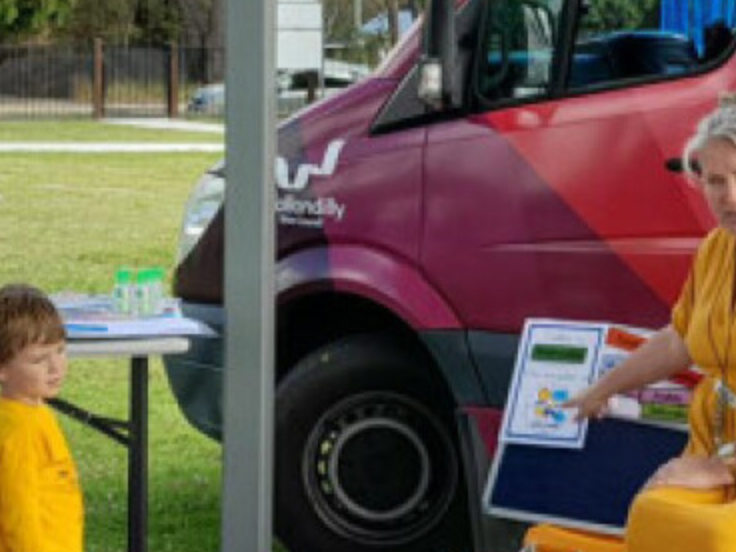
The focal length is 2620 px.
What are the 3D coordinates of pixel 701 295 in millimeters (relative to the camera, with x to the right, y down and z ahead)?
(643, 37, 5049)

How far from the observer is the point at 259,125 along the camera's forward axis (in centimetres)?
570

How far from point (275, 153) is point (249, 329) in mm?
405

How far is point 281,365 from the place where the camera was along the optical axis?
23.3 ft

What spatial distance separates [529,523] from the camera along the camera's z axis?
6.11m

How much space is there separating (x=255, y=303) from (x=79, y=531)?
1068 millimetres

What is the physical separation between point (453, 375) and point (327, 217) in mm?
564

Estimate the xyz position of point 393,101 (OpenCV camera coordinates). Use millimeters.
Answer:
(64, -440, 6603)

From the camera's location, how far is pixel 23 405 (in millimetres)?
4757

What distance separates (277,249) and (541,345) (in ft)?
2.81

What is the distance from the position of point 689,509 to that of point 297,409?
240 centimetres

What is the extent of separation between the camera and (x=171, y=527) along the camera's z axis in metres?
8.03

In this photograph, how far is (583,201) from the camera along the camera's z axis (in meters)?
6.15

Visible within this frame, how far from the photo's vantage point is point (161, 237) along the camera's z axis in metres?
17.9

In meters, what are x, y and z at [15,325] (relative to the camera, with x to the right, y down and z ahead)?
(-0.64, 0.09, 4.77)

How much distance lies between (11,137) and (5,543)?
24874 millimetres

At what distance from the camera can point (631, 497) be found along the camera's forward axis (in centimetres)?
593

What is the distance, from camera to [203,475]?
9116 mm
